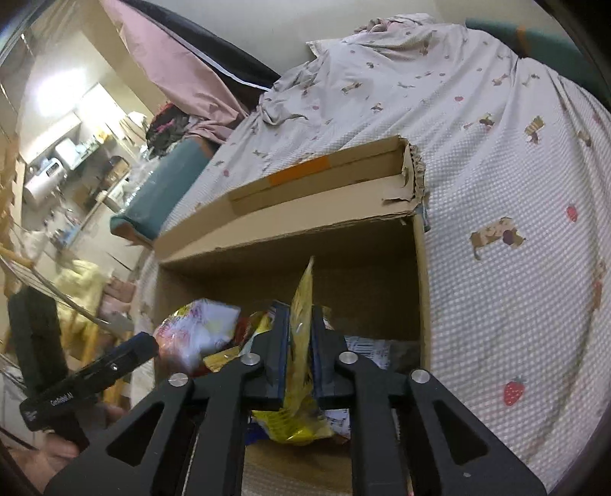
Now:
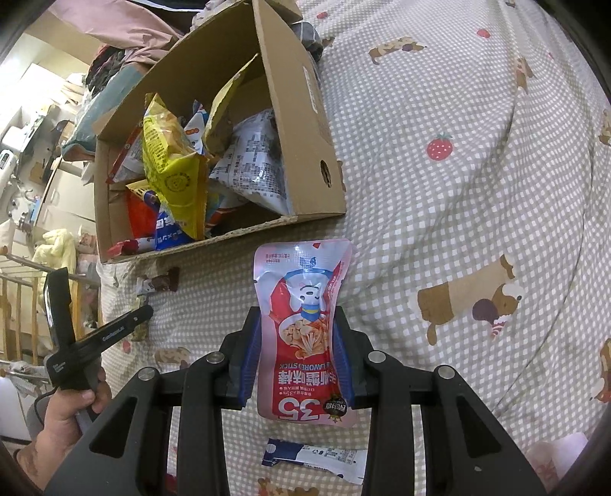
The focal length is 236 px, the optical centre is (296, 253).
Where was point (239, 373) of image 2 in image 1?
on the gripper
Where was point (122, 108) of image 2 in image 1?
[196, 258]
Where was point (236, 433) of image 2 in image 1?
out of view
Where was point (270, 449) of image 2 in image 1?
out of view
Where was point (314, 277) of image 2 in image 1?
out of view
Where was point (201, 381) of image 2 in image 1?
on the gripper
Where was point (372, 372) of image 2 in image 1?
on the gripper
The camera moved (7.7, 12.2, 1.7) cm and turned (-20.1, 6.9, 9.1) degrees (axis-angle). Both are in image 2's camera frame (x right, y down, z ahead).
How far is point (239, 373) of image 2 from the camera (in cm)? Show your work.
In image 1: it moves with the camera, so can't triangulate
Depth ~ 7.3 cm
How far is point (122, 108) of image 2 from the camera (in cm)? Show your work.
In image 1: (196, 258)
Lens distortion: too large to triangulate
Depth ~ 18.2 cm
